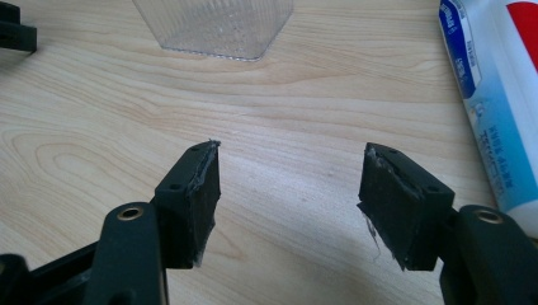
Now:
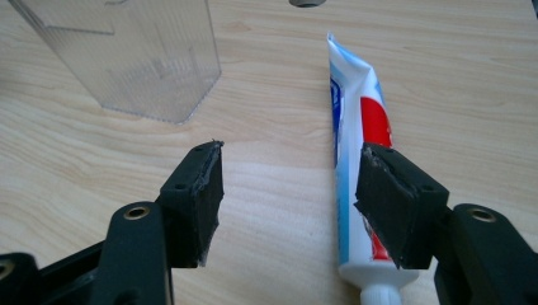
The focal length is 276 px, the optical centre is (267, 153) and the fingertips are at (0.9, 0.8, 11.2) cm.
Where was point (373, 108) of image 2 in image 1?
[534, 14]
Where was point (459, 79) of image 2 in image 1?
out of view
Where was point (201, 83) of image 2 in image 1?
[271, 19]
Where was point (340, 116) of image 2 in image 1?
[465, 38]
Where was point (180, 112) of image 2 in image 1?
[252, 49]
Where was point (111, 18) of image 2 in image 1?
out of view
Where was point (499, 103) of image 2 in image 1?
out of view
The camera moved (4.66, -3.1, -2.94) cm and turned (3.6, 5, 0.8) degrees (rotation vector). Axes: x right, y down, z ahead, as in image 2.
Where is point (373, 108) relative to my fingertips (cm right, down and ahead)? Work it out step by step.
Same point in image 1: (534, 14)
Lens distortion: small
With the camera's turn undone = (534, 14) rotated by (-3.6, -5, -0.8) degrees = (483, 41)
Disparity in x = 483 - 373 = 110 px
Pixels from centre = 483 - 267 = 216 px
Depth = (focal length × move right - pixels from centre × move ahead) / disparity = (276 × 4.66 - 216 × (-2.94)) / 110 = (1286.16 - (-635.04)) / 110 = 1921.2 / 110 = 17.5 cm
Right of the camera = (x - centre x) × depth / focal length = (373 - 267) × 17.5 / 276 = 6.7 cm
Down from the camera = (y - centre y) × depth / focal length = (108 - 153) × 17.5 / 276 = -2.9 cm
From the fingertips = (right, down, depth) - fingertips = (6.7, -2.9, 17.5) - (0.9, 0.8, 11.2) = (5.8, -3.7, 6.3) cm
Between the fingers? no
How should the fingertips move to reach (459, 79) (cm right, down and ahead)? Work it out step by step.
Same point in image 1: out of view, so can't triangulate
Estimated depth ≈ 24.0 cm
Right of the camera ≈ 16.9 cm
Down from the camera ≈ -6.5 cm
From the fingertips = (right, down, depth) - fingertips = (16.9, -6.5, 24.0) - (0.9, 0.8, 11.2) = (16.0, -7.3, 12.8) cm
Between the fingers? no
